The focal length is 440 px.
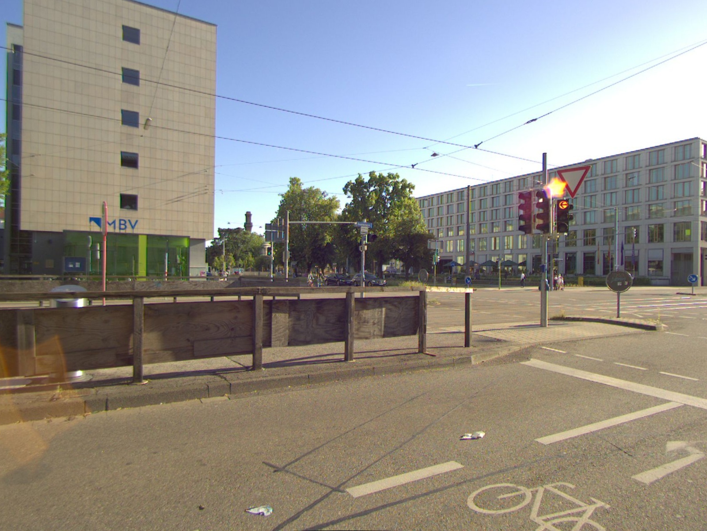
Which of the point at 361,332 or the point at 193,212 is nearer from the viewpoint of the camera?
the point at 361,332

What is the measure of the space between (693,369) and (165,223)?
3723 centimetres

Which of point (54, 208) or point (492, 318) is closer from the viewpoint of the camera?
point (492, 318)

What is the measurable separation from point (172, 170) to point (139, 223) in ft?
17.1

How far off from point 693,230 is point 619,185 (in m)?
14.4

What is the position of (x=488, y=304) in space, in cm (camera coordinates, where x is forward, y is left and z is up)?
(1868, -577, -158)

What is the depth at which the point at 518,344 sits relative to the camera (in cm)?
845

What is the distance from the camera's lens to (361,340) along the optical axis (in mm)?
8163

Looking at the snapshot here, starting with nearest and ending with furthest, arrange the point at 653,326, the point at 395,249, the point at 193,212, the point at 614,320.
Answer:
the point at 653,326 → the point at 614,320 → the point at 193,212 → the point at 395,249

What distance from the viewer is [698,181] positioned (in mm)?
72500

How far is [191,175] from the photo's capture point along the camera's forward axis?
3804 centimetres

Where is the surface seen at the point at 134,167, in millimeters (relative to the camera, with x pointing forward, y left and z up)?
(35747, 18107, 7800)

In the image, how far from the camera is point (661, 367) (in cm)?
688

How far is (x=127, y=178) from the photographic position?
35.5 m

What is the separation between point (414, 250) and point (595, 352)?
52.9 meters

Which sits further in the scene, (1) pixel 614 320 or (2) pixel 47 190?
(2) pixel 47 190

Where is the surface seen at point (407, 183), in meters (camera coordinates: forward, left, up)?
(67.87, -8.39, 12.25)

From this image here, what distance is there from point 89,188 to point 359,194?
130 feet

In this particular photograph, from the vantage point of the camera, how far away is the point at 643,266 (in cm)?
7696

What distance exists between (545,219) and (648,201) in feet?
264

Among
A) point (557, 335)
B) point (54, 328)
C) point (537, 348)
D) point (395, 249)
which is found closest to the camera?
point (54, 328)

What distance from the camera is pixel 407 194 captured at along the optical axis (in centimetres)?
6798

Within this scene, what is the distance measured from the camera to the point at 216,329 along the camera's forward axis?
5.49 meters
